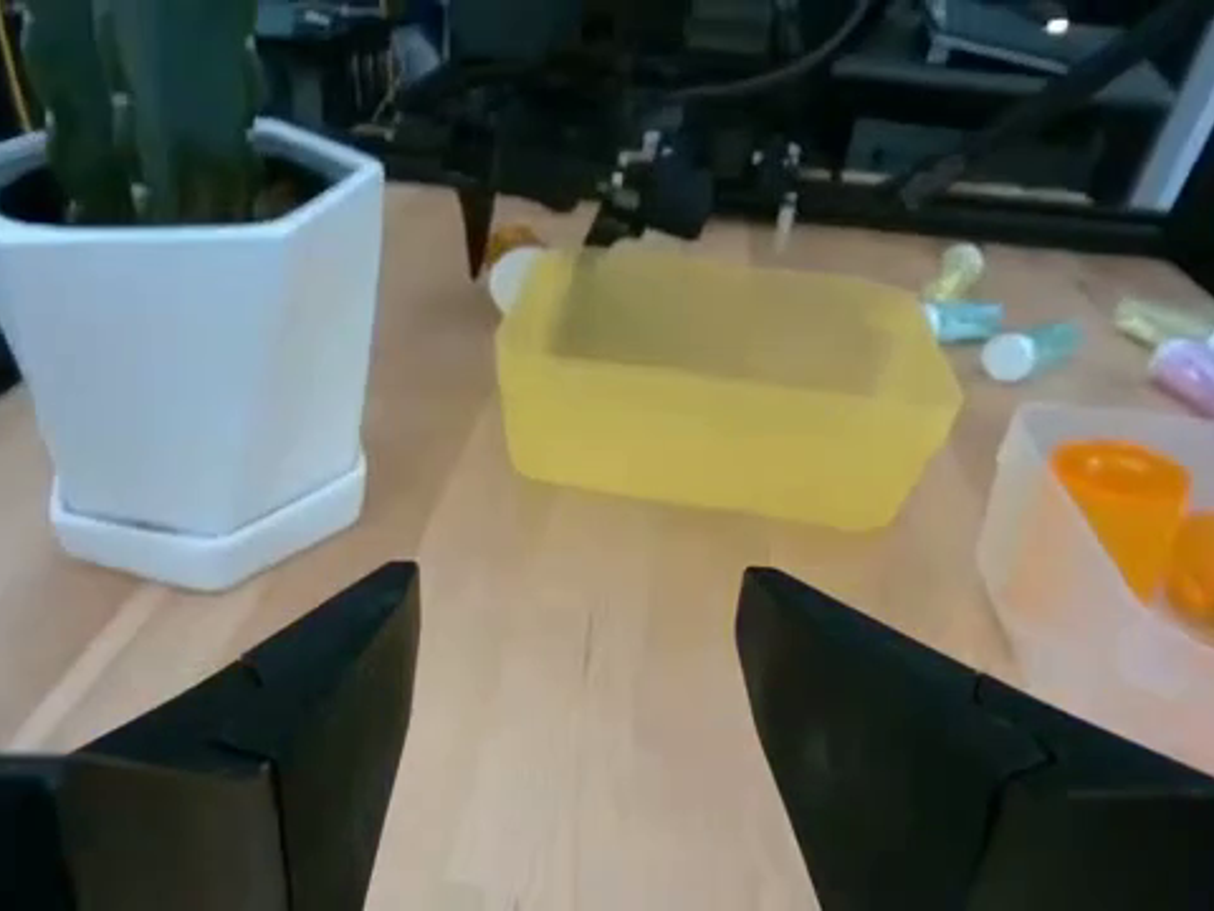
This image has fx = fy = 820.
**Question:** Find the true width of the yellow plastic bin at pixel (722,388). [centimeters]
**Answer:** 17.9

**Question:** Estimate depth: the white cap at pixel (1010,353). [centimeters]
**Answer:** 45.8

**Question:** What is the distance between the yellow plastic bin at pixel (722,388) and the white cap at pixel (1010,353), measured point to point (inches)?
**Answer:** 9.6

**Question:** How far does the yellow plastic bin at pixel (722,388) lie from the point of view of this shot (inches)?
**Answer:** 12.7

